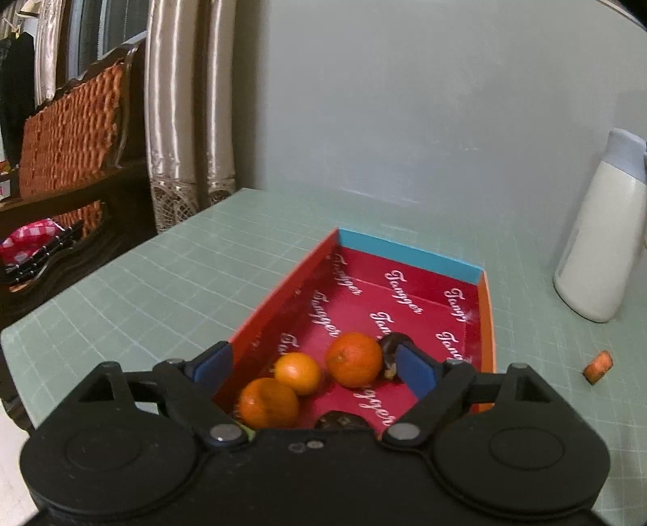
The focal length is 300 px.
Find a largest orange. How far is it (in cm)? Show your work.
Position in the image: (355, 359)
Edge pixels: (331, 344), (378, 376)
Span in the image = √((378 − 331)² + (376 − 344)²) = 57 px
Actual span ≈ 4.1 cm
Depth = focal length × actual span / span in the image = 300 × 4.1 / 57 = 21.6 cm
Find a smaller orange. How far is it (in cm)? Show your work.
Position in the image: (297, 372)
Edge pixels: (280, 357), (318, 387)
Span in the image = √((318 − 280)² + (387 − 357)²) = 48 px
Actual span ≈ 3.4 cm
Depth = focal length × actual span / span in the image = 300 × 3.4 / 48 = 21.2 cm
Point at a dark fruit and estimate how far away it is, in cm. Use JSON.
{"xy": [340, 421], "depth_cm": 17.3}
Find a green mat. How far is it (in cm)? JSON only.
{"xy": [161, 283], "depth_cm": 31.4}
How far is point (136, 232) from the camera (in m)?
0.640
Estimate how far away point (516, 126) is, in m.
0.360
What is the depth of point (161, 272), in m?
0.333
